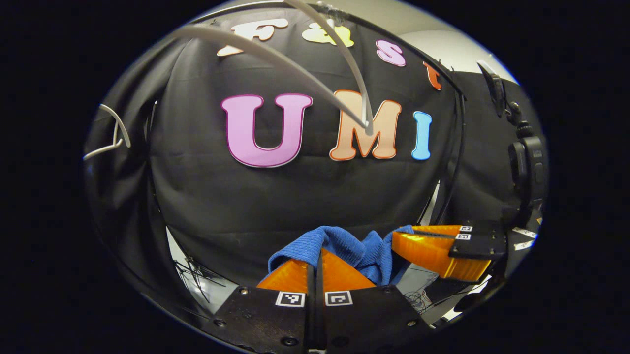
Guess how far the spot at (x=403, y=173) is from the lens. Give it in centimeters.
It's 64.9 centimeters away.
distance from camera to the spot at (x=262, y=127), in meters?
Its depth is about 0.463 meters.
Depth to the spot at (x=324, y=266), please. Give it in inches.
4.1 inches from the camera.
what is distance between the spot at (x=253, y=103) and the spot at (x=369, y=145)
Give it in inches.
I'd say 17.5 inches.
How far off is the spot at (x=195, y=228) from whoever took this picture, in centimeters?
Roughly 48.4 centimeters from the viewpoint.
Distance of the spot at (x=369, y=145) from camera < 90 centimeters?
Yes
